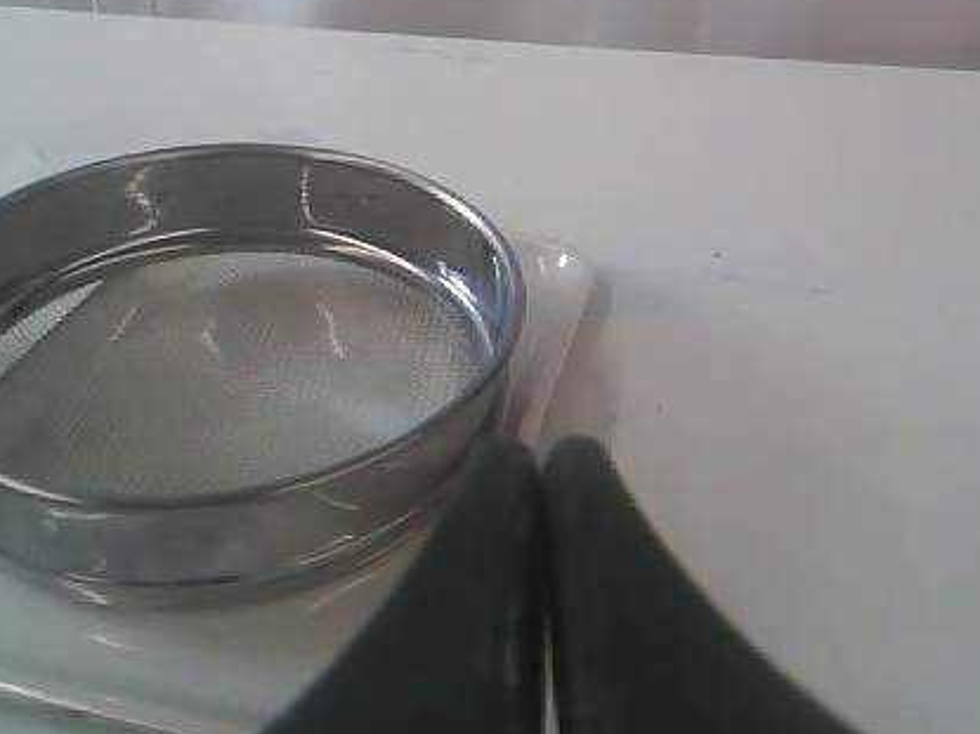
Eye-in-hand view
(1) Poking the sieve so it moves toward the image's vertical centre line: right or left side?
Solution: left
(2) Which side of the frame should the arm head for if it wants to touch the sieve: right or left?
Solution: left
